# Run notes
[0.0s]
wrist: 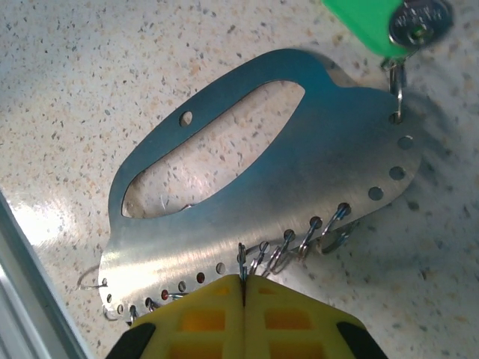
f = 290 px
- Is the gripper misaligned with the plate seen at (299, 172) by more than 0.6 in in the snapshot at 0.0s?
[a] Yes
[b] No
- a
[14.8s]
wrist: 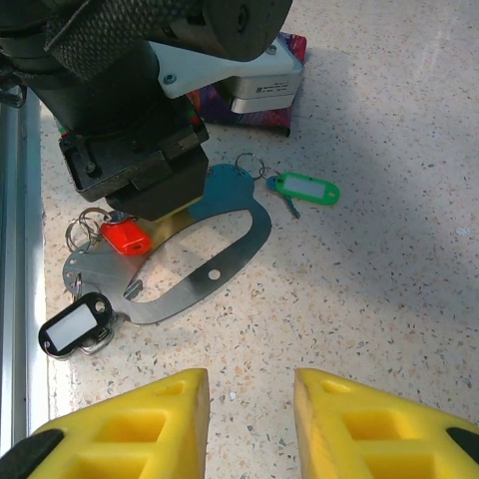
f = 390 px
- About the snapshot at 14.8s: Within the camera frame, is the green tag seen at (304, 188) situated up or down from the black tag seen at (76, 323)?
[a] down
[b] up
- b
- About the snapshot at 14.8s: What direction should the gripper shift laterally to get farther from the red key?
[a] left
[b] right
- b
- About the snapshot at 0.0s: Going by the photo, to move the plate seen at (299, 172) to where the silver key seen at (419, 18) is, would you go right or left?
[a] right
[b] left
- a
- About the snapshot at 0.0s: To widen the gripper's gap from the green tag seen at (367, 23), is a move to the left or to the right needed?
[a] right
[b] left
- b
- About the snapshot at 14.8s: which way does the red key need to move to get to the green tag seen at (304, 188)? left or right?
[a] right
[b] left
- a
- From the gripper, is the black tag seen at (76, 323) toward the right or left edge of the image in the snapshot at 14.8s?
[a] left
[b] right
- a
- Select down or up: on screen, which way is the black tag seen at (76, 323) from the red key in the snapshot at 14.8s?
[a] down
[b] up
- a
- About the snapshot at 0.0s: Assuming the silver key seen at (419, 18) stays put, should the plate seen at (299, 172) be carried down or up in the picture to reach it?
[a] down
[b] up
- b
